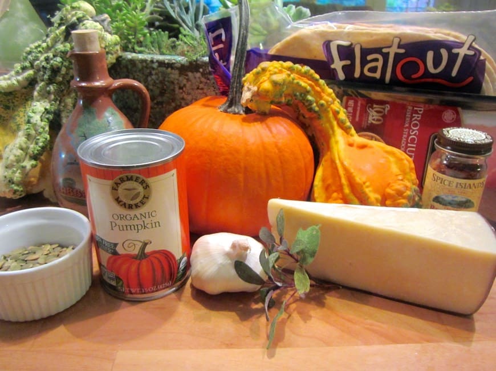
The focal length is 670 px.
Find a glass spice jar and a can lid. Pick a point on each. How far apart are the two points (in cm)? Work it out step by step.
Glass spice jar: at (457, 169), depth ~ 52.8 cm
Can lid: at (131, 148), depth ~ 48.9 cm
Offset across the image ~ 24.9 cm
Depth offset = 52.8 - 48.9 = 3.9 cm
Distance = sqrt(offset across the image**2 + depth offset**2) = sqrt(24.9**2 + 3.9**2) = 25.2 cm
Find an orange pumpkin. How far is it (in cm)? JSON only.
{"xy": [240, 164], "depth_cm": 53.5}
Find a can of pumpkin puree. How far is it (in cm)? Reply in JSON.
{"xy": [137, 210], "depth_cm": 46.4}
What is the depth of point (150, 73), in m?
0.622
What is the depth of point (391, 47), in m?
0.574
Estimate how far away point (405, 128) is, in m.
0.604
